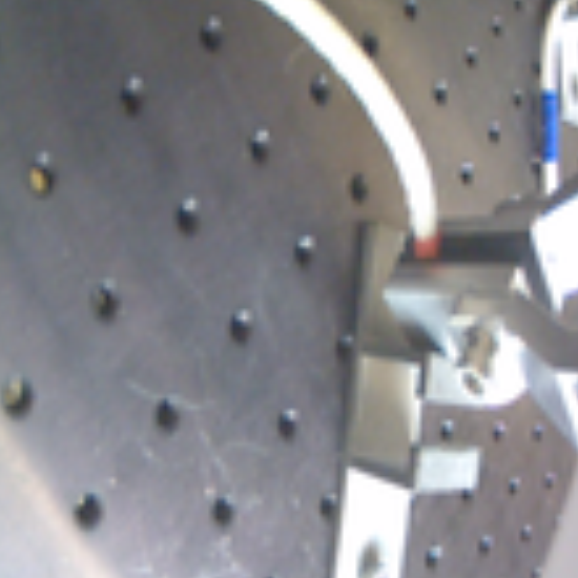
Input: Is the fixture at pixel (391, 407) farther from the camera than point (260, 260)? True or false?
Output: true
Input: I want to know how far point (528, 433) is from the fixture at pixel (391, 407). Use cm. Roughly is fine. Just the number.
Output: 9
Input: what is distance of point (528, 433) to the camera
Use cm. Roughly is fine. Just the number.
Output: 21
